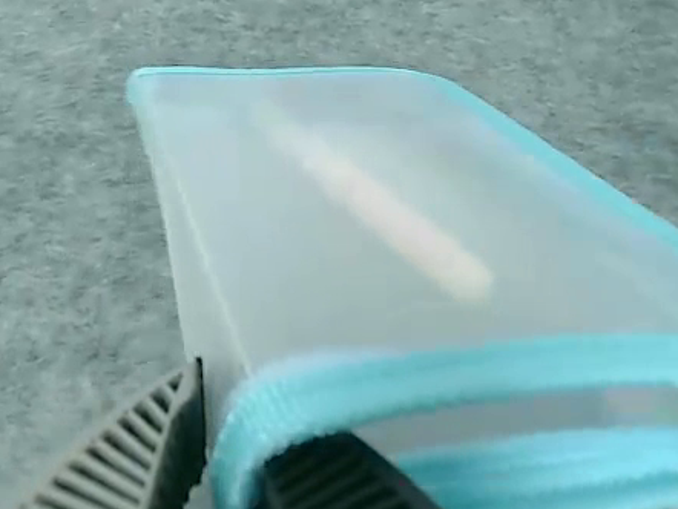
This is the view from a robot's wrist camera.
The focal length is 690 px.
Of the pouch at x=411, y=249 and pixel x=396, y=13, the one in front from the camera's view is the pouch at x=411, y=249.
